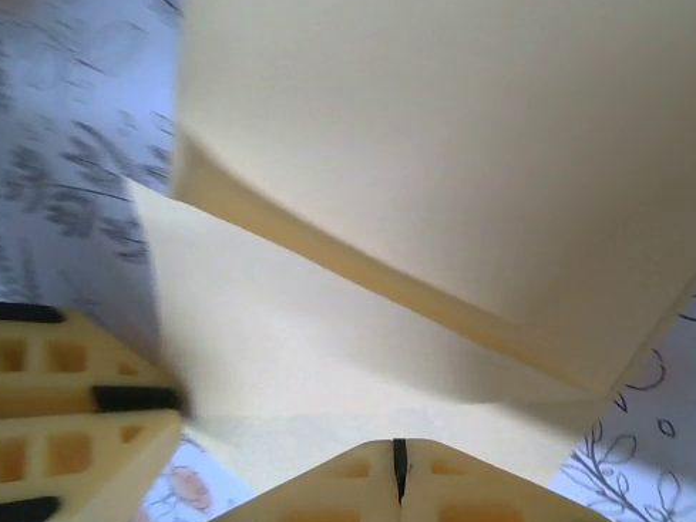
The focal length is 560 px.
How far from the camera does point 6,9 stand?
147 mm

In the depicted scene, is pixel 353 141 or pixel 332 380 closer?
pixel 353 141

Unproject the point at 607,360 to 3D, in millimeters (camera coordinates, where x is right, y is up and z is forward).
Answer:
(42, -16, 87)

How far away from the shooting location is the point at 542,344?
93 millimetres

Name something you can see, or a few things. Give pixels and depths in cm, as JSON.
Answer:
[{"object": "sheet", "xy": [503, 130], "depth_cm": 8.4}]

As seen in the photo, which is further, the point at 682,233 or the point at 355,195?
the point at 355,195

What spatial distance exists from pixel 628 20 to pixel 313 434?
0.109 metres

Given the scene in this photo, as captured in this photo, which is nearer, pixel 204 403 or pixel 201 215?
pixel 201 215

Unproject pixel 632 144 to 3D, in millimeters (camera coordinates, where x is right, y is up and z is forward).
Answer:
(40, 16, 74)

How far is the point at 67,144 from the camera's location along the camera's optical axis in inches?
6.01

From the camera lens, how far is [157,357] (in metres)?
0.164

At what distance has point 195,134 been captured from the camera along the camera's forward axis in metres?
0.123

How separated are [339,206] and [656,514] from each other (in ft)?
0.257

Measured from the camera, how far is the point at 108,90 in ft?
0.444

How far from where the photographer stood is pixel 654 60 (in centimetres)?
6.9

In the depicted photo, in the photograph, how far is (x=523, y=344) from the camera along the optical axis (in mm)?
95

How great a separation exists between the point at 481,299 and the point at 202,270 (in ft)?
0.237

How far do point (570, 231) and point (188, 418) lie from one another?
0.413 ft
